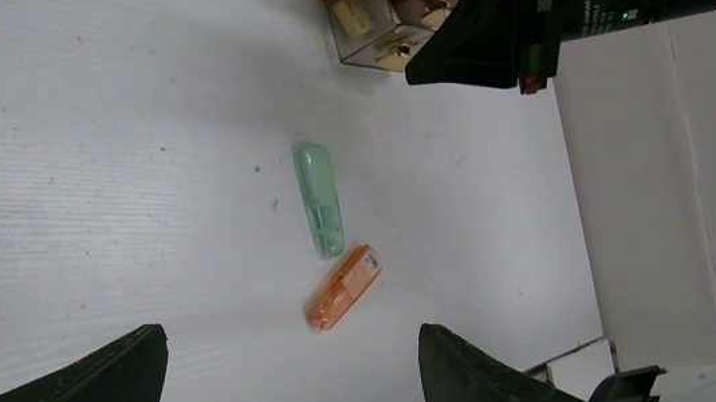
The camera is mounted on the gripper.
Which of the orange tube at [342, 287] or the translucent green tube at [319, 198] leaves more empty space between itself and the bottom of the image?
The translucent green tube.

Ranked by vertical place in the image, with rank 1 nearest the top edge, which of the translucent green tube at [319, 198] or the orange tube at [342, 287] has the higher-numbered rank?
The orange tube.

